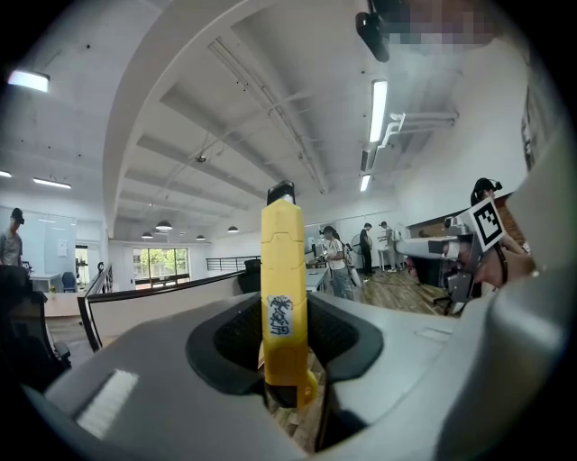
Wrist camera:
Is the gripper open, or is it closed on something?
Closed on an object
Report the depth value at the knife at 283,289. Measure in m. A rough figure will do. Answer in JSON.
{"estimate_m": 0.1}
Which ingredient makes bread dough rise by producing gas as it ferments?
Yeast
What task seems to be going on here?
A gripper is holding up a yellow tool with a dark end.
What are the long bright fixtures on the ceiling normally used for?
Lighting the room
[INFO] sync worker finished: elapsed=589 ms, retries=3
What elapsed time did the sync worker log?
The sync worker logged an elapsed time of 589 ms.
depth of the point at 406,246
Measure in m. A rough figure will do. Answer in JSON.
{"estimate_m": 0.2}
